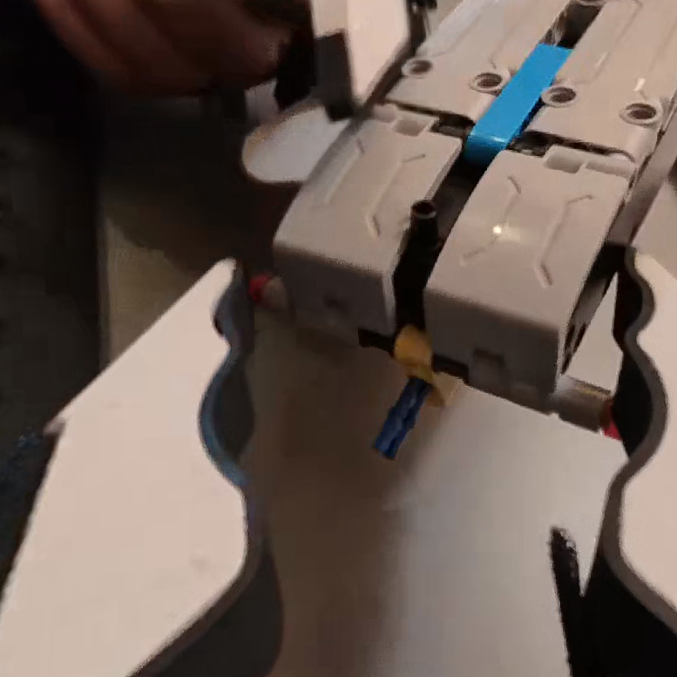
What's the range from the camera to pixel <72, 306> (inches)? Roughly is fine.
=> 8 inches.
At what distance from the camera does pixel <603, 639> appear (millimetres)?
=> 74 millimetres.
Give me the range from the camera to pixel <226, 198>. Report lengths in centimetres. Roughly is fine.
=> 26 centimetres.
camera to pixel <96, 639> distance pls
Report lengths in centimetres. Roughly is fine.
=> 7 centimetres.
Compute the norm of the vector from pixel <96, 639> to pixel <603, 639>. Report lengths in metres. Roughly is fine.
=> 0.05 metres.
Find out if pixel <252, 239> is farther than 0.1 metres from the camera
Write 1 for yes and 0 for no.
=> 1
